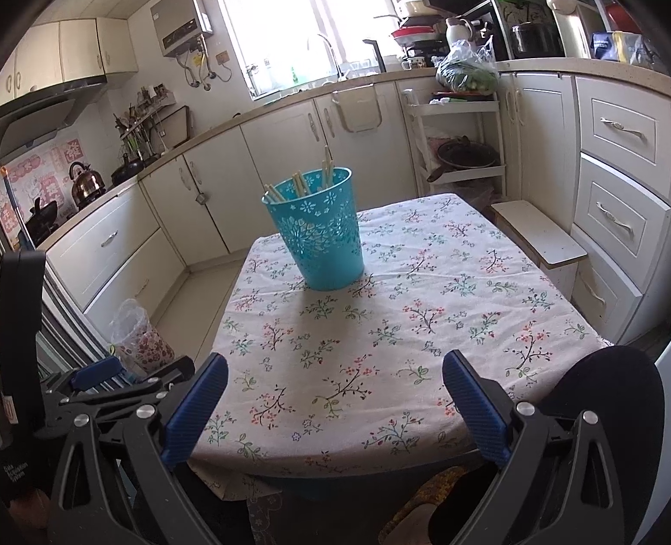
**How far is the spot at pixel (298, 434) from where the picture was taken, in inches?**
9.0

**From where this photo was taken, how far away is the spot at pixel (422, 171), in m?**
1.064

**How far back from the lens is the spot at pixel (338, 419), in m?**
0.234

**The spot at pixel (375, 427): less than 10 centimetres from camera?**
No

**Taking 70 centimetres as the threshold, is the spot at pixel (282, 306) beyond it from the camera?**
No

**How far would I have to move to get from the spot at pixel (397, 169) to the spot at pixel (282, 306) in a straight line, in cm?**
100.5

